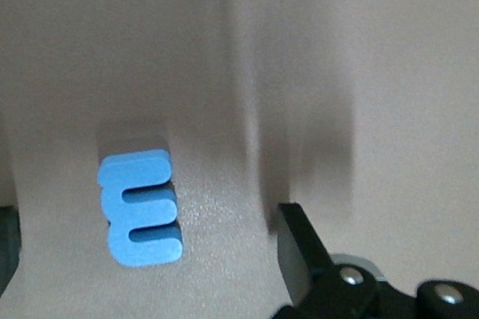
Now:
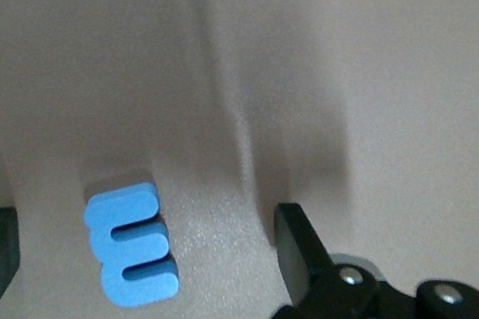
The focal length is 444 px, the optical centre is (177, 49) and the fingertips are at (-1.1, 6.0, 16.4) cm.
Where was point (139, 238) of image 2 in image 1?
[149, 202]
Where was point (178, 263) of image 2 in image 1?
[183, 230]
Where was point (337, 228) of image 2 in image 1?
[339, 213]
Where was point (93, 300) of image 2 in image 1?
[96, 261]
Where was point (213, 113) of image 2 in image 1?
[227, 91]
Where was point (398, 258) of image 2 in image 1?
[396, 249]
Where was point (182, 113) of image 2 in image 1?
[200, 86]
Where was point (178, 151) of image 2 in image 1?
[194, 122]
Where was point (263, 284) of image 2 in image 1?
[261, 258]
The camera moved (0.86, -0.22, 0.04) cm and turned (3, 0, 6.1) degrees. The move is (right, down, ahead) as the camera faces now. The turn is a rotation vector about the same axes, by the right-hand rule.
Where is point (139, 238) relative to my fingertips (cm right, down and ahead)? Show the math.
Same point in image 1: (149, 202)
Lens distortion: small
With the camera's turn undone = (149, 202) rotated by (-3, 0, -6.1) degrees = (166, 231)
Shift in x = 166 − 139 = 27 px
Pixels from centre = 166 − 177 = -11 px
Depth = (focal length × move right − pixels from centre × move ahead) / shift = (444 × 0.86 − (-11) × 0.04) / 27 = (381.84 − (-0.44)) / 27 = 382.28 / 27 = 14.2 cm
Right of the camera = (x − centre x) × depth / focal length = (139 − 177) × 14.2 / 444 = -1.2 cm
Down from the camera = (y − centre y) × depth / focal length = (238 − 49) × 14.2 / 444 = 6.0 cm
From the fingertips = (right, down, depth) − fingertips = (-1.2, 6.0, 14.2) − (-1.1, 6.0, 16.4) = (-0.1, 0.0, -2.2) cm
Between the fingers? yes
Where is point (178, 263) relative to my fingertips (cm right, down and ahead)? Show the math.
Same point in image 1: (183, 230)
Lens distortion: small
With the camera's turn undone = (183, 230) rotated by (-3, 0, -6.1) degrees = (204, 256)
Shift in x = 204 − 178 = 26 px
Pixels from centre = 204 − 177 = 27 px
Depth = (focal length × move right − pixels from centre × move ahead) / shift = (444 × 0.86 − 27 × 0.04) / 26 = (381.84 − 1.08) / 26 = 380.76 / 26 = 14.6 cm
Right of the camera = (x − centre x) × depth / focal length = (178 − 177) × 14.6 / 444 = 0.0 cm
Down from the camera = (y − centre y) × depth / focal length = (263 − 49) × 14.6 / 444 = 7.0 cm
From the fingertips = (right, down, depth) − fingertips = (0.0, 7.0, 14.6) − (-1.1, 6.0, 16.4) = (1.1, 1.0, -1.8) cm
Between the fingers? yes
